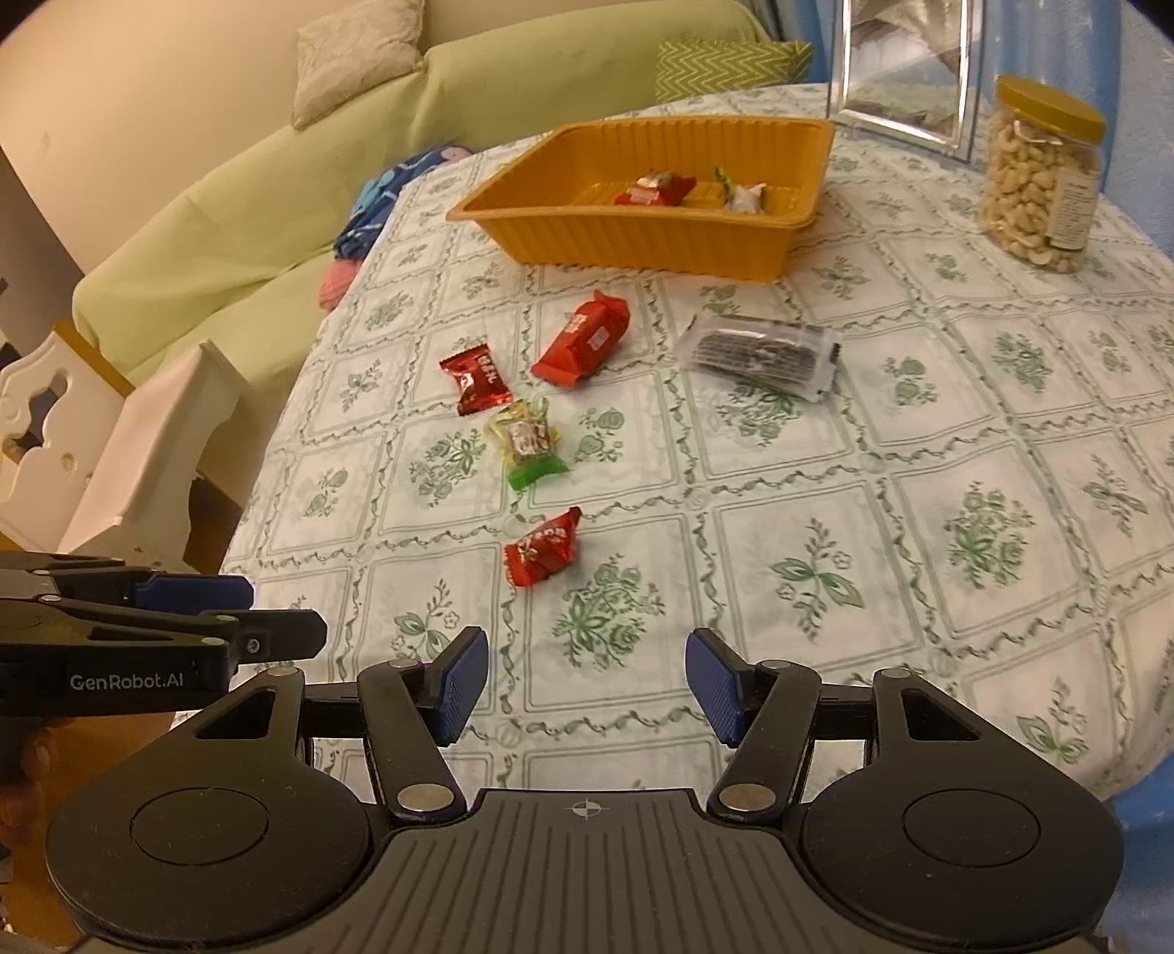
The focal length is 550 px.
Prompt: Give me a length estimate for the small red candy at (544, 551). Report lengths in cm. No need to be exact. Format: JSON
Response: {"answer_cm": 4}

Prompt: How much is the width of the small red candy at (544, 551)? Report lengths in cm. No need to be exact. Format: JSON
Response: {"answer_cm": 2}

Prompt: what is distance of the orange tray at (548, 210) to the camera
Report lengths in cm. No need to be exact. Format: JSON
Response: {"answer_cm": 33}

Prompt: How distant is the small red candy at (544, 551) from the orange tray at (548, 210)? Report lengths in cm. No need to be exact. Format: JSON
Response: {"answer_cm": 24}

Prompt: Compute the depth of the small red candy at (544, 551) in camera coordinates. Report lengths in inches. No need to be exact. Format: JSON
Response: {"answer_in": 9}

